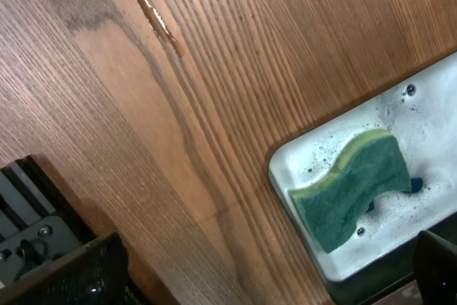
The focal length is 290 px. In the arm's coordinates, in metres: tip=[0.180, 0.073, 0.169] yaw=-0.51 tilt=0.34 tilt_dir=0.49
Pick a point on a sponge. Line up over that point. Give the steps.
Sponge: pixel (358, 185)
Where the gripper would land: (232, 148)
Offset right in the picture ≈ 0.114 m
Offset up in the picture ≈ -0.030 m
Picture right, in the arm's axes = (cos(yaw), sin(yaw)) = (cos(-0.51), sin(-0.51)) = (0.873, -0.488)
Picture up, in the arm's axes = (-sin(yaw), cos(yaw)) = (0.488, 0.873)
Move = offset right × picture right + offset up × picture up = 0.114 × (0.873, -0.488) + (-0.030) × (0.488, 0.873) = (0.085, -0.082) m
Target = tip + move = (0.180, 0.073) + (0.085, -0.082) = (0.265, -0.009) m
Length of the move = √(0.085² + (-0.082)²) = 0.118 m
Lined up already (within 0.02 m)? 0.118 ≥ 0.02, so no
